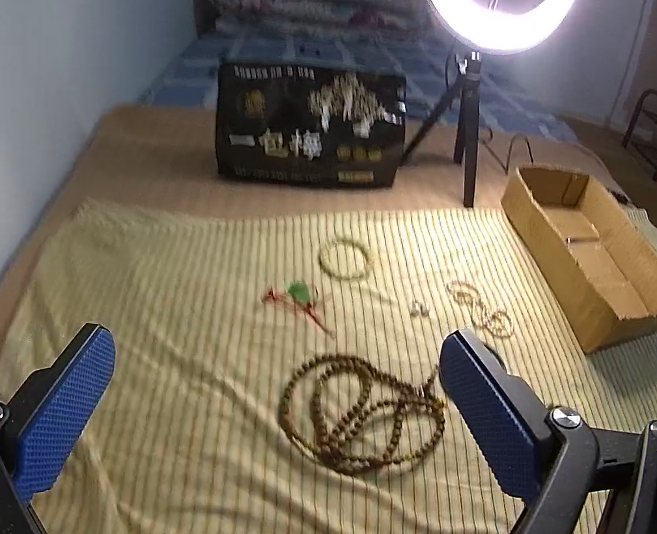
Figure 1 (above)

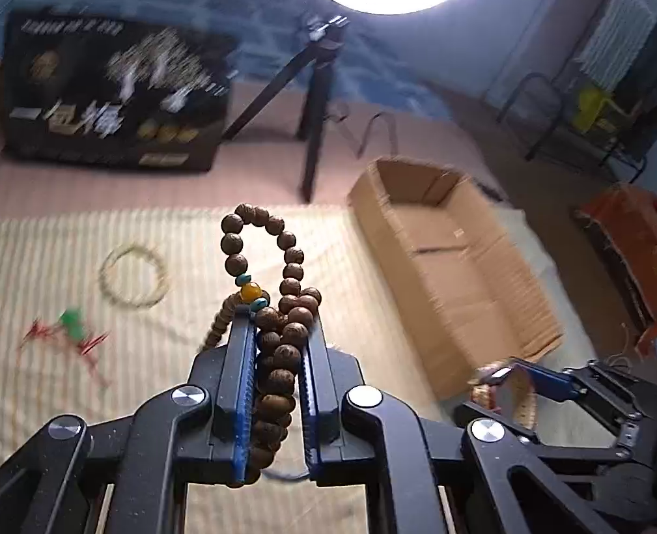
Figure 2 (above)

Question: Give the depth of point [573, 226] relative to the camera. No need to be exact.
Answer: 158 cm.

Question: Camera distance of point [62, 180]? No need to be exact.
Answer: 32 cm.

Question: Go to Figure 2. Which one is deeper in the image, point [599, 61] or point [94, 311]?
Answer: Point [599, 61].

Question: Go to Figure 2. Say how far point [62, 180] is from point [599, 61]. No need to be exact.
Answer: 226 cm.

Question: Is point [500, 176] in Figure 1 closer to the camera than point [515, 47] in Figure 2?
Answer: Yes.

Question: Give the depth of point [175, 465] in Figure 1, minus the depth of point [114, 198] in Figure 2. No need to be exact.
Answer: -9 cm.

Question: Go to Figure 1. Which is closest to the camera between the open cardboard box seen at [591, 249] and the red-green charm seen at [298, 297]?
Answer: The red-green charm.

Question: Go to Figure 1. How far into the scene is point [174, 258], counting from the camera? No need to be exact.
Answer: 38 cm.

